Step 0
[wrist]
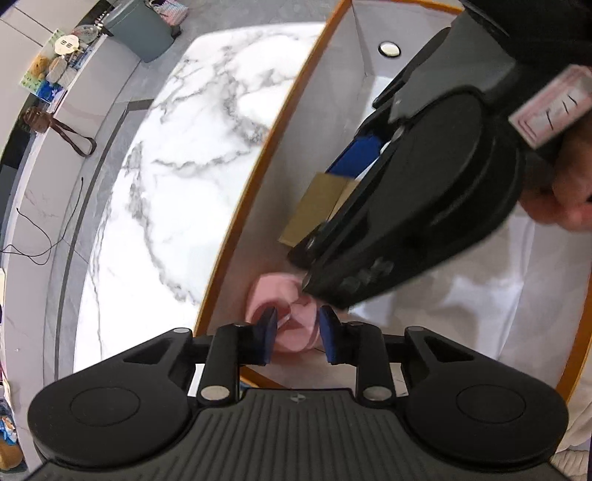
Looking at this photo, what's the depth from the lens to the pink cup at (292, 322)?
Looks like 13.4cm.
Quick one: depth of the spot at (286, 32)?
I'd say 29.3cm.
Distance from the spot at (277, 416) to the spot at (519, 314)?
It's about 22.1cm.
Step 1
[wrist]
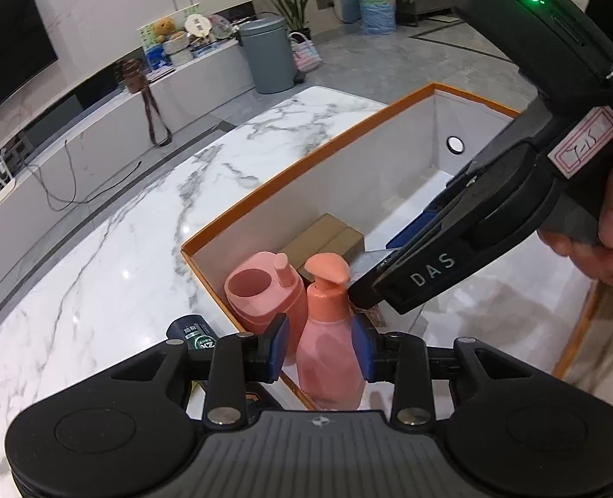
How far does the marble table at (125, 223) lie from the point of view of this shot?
The depth is 43.1cm.
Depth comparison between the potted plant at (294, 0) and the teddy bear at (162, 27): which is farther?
The potted plant is the more distant one.
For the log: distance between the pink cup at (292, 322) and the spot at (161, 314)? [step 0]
Close to 20.4cm.
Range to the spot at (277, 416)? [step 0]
About 5.3cm.
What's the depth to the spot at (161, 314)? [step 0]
Roughly 27.1cm from the viewpoint.
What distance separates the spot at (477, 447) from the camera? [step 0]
I'd say 3.5cm.
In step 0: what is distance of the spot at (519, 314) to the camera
Its depth is about 16.7cm.
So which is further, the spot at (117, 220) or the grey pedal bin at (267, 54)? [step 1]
The more distant is the grey pedal bin at (267, 54).
